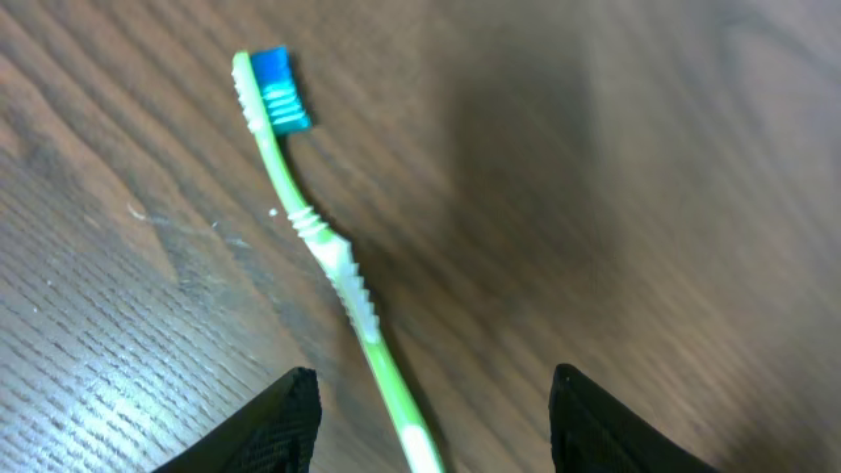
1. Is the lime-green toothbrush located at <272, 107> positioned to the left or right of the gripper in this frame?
Left
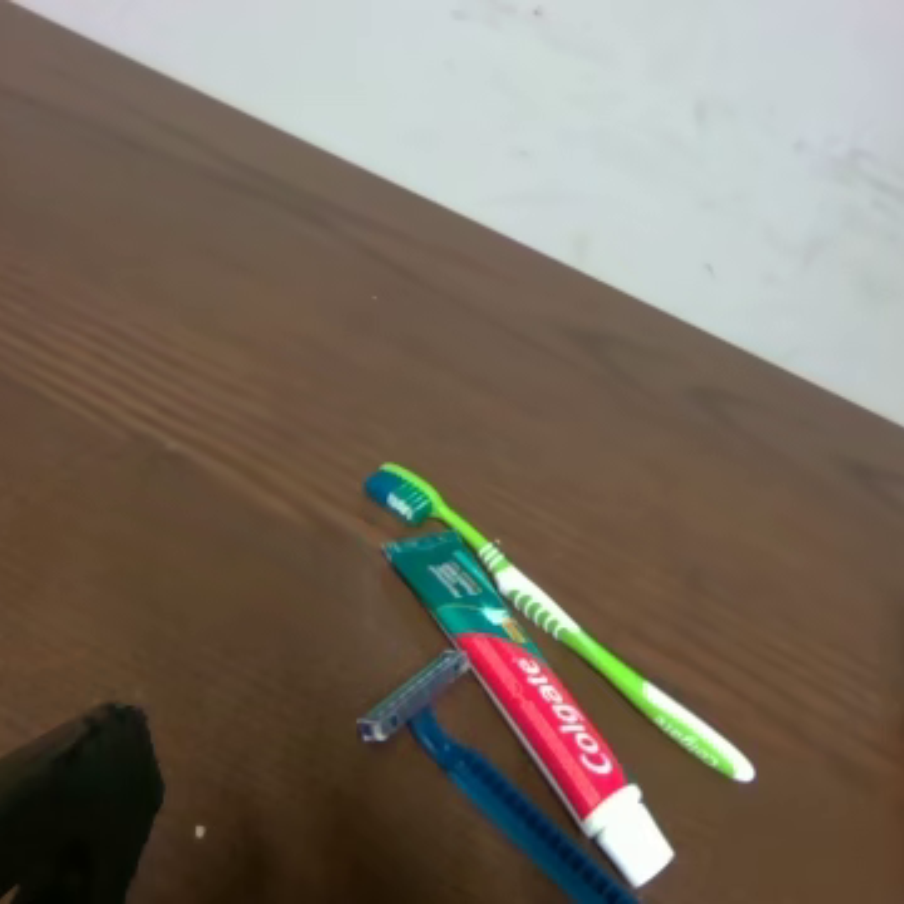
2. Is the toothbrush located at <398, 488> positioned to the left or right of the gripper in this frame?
Left
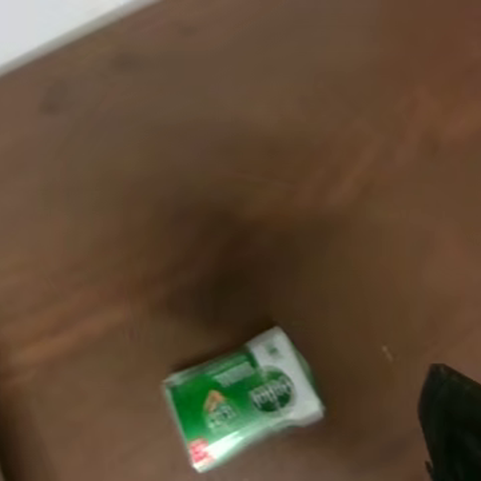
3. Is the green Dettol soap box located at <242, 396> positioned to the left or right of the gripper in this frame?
Right
